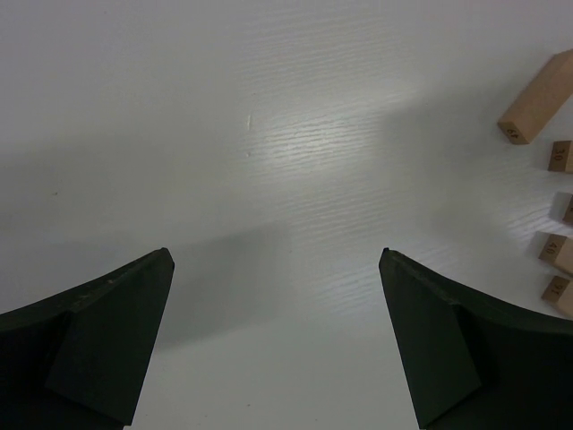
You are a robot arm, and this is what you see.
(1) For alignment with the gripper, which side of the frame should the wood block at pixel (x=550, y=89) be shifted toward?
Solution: Left
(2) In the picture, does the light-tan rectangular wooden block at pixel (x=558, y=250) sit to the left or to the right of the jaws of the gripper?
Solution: Right
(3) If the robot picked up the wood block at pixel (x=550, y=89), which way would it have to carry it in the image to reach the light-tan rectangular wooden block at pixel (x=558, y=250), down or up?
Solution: Down
